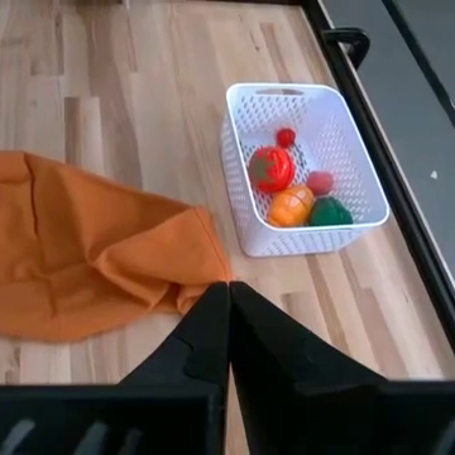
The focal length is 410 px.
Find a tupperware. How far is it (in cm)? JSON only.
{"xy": [357, 164], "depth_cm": 46.5}
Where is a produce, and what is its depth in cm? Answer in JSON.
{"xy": [274, 167], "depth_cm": 46.7}
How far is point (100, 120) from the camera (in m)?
0.522
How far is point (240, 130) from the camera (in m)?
0.532
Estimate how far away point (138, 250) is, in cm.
38.0
